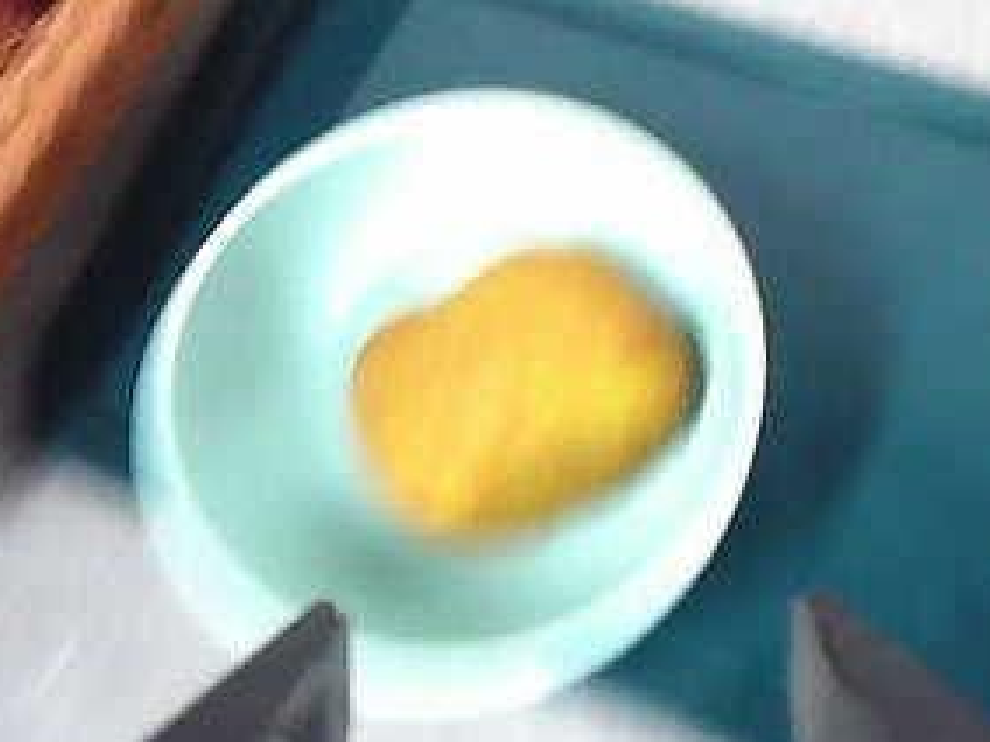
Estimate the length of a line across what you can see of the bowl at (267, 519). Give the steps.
Physical span ≈ 12.0 cm
Opposite edges: (186, 270), (724, 524)
Apparent span = sqrt((724 - 186)^2 + (524 - 270)^2) = 595 px
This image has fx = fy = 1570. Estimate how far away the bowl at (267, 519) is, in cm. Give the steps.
Distance = focal length * physical span / apparent span = 1570 * 12.0 / 595 = 31.7 cm
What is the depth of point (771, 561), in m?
0.333
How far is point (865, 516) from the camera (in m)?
0.333
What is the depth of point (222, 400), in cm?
32.5
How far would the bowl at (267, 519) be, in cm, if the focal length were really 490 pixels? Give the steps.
Distance = focal length * physical span / apparent span = 490 * 12.0 / 595 = 9.9 cm
